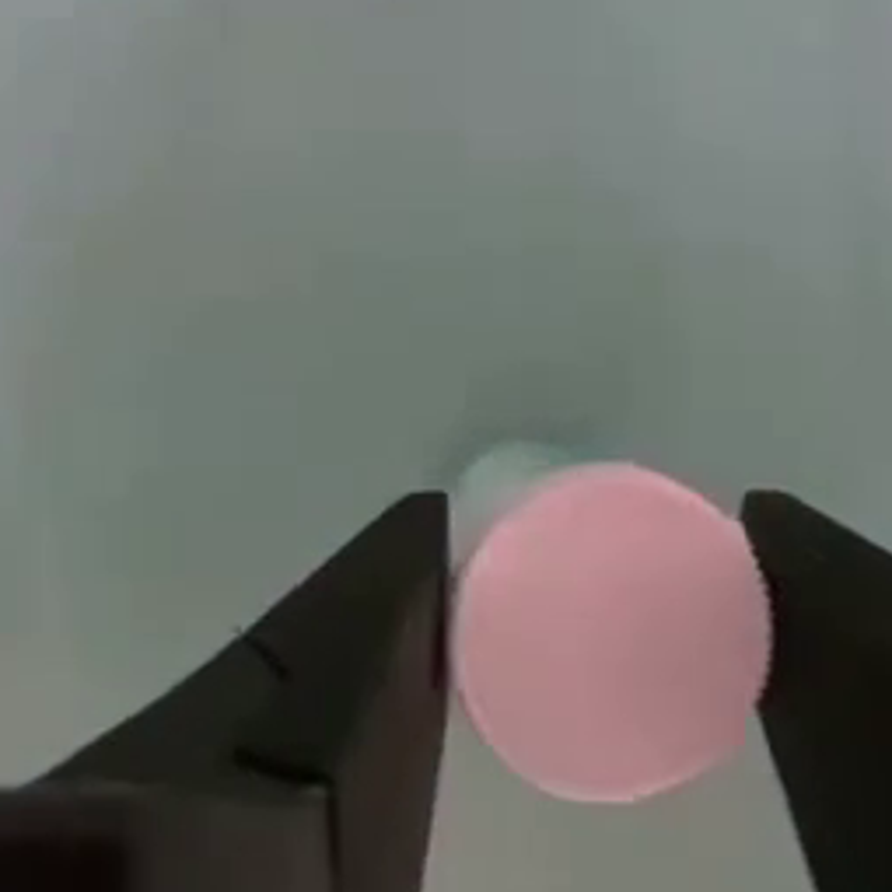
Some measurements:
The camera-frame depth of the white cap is 9cm.
